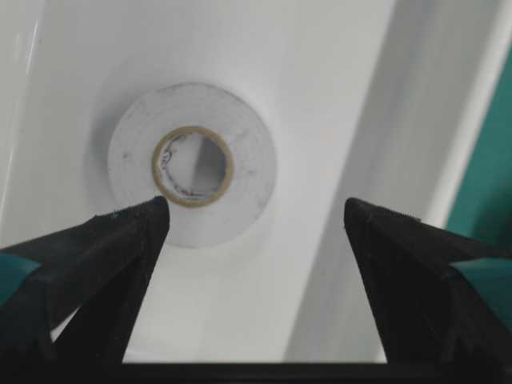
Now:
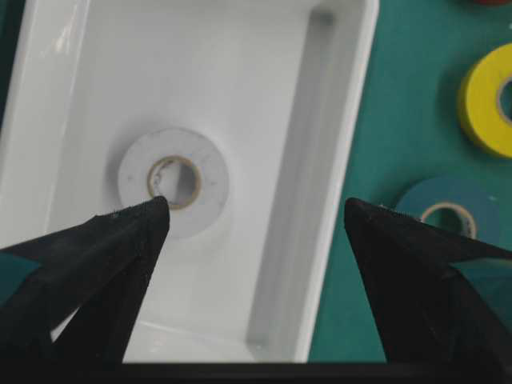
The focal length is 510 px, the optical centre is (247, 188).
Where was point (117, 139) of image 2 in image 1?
[106, 96]
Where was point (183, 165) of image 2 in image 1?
[206, 138]
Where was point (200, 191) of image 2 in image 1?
[231, 181]
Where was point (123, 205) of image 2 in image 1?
[116, 197]
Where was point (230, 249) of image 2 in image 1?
[269, 260]
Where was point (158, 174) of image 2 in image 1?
[168, 150]
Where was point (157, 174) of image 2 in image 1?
[166, 151]
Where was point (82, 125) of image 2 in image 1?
[54, 73]
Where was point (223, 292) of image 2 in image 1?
[258, 318]
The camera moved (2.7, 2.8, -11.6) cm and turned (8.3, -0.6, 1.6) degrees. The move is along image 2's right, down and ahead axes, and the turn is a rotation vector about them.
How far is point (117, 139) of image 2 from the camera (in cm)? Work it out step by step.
In image 1: (106, 96)
Lens distortion: small
With the camera's turn undone = (106, 96) rotated by (-8.3, 0.6, -1.6) degrees = (112, 175)
Parallax in y = 175 - 139 = 36 px
Pixels from centre = 175 - 188 = -13 px
Depth = (focal length · move down - pixels from centre · move ahead) / parallax = (510 · 2.8 - (-13) · (-11.6)) / 36 = (1428 - 150.8) / 36 = 1277.2 / 36 = 35.5 cm
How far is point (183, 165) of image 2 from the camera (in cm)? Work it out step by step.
In image 1: (206, 138)
Lens distortion: small
With the camera's turn undone = (206, 138) rotated by (-8.3, 0.6, -1.6) degrees = (211, 213)
Parallax in y = 213 - 165 = 48 px
Pixels from centre = 213 - 188 = 25 px
Depth = (focal length · move down - pixels from centre · move ahead) / parallax = (510 · 2.8 - 25 · (-11.6)) / 48 = (1428 - (-290)) / 48 = 1718 / 48 = 35.8 cm
